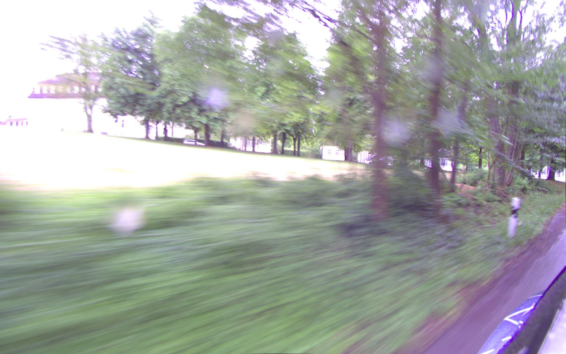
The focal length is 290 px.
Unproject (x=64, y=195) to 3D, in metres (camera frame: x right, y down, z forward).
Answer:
(-4.15, 0.41, 5.65)

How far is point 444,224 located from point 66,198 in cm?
816

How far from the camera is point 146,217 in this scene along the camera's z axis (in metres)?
4.28

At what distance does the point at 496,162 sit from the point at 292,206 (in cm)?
1321

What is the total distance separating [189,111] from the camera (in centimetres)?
3393

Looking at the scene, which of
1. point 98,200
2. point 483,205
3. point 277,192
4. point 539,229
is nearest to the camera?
point 98,200

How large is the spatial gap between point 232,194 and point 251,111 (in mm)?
3549

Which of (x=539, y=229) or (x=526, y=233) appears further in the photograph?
(x=539, y=229)

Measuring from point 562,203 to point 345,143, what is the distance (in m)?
11.4

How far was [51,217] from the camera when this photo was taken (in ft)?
11.3

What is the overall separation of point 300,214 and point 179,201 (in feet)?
8.21

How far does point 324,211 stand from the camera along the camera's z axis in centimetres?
591

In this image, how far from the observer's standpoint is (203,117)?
33870 millimetres

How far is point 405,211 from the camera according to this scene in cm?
732

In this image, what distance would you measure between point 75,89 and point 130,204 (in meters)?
2.62

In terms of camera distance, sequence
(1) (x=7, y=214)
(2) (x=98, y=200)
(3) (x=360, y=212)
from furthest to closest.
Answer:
(3) (x=360, y=212) → (2) (x=98, y=200) → (1) (x=7, y=214)

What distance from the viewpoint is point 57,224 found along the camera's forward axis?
11.0 ft

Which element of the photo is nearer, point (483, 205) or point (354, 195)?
point (354, 195)

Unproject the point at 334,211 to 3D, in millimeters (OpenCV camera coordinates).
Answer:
(1101, 728, 5883)

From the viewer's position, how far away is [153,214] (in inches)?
150

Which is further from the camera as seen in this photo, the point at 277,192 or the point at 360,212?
the point at 277,192

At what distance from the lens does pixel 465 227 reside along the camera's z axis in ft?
25.8

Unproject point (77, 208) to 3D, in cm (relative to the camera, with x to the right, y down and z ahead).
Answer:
(-272, 46, 395)
